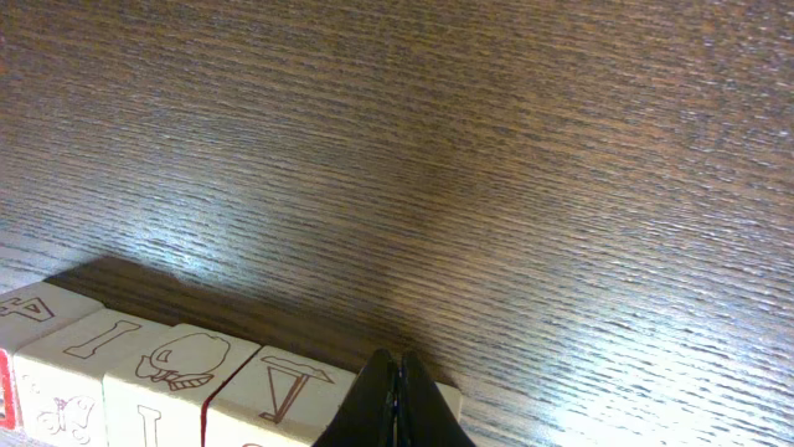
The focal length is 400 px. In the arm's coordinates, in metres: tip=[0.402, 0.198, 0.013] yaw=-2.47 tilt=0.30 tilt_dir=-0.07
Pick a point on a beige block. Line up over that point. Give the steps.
Beige block: pixel (62, 364)
Going straight down, the gripper lands at: (410, 327)
Error right in the image: about -0.092 m
Error up in the image: about -0.008 m
Image right, in the arm's axes = (cos(yaw), sin(yaw)) = (cos(-2.47), sin(-2.47)) = (-0.783, -0.622)
Image up, in the arm's axes = (-sin(yaw), cos(yaw)) = (0.622, -0.783)
Move = error right * image right + error up * image up = -0.092 * (-0.783, -0.622) + (-0.008) * (0.622, -0.783) = (0.067, 0.063) m
New position = tip + move = (0.402, 0.198) + (0.067, 0.063) = (0.469, 0.261) m
Length of the move = sqrt(0.067^2 + 0.063^2) = 0.092 m
Lined up already (within 0.02 m)? 0.092 >= 0.02, so no
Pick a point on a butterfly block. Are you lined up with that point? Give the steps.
Butterfly block: pixel (164, 384)
Going straight down, the gripper lands at: (410, 327)
Error right in the image: about -0.061 m
Error up in the image: about -0.010 m
Image right, in the arm's axes = (cos(yaw), sin(yaw)) = (cos(-2.47), sin(-2.47)) = (-0.783, -0.622)
Image up, in the arm's axes = (-sin(yaw), cos(yaw)) = (0.622, -0.783)
Move = error right * image right + error up * image up = -0.061 * (-0.783, -0.622) + (-0.010) * (0.622, -0.783) = (0.042, 0.046) m
New position = tip + move = (0.402, 0.198) + (0.042, 0.046) = (0.444, 0.244) m
Length of the move = sqrt(0.042^2 + 0.046^2) = 0.062 m
Lined up (within 0.02 m)? 0.062 >= 0.02, so no
